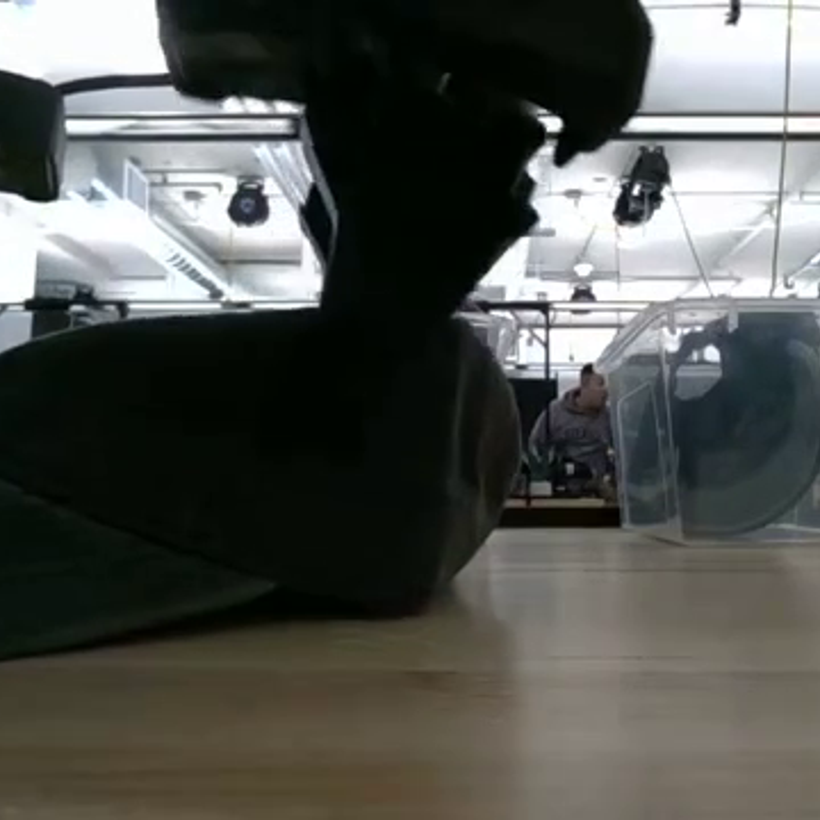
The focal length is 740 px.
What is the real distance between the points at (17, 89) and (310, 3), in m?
0.174
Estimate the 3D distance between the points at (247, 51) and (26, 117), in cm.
14.3
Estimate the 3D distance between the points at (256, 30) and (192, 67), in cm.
3.2
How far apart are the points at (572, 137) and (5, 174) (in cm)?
28.3
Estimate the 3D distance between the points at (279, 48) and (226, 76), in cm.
2.6
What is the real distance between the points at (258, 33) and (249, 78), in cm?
2.9
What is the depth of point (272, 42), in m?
0.206
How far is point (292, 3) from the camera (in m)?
0.195
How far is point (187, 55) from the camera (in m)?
0.213
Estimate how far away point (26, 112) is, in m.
0.296
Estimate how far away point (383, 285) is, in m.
0.191
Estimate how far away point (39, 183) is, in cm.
33.1
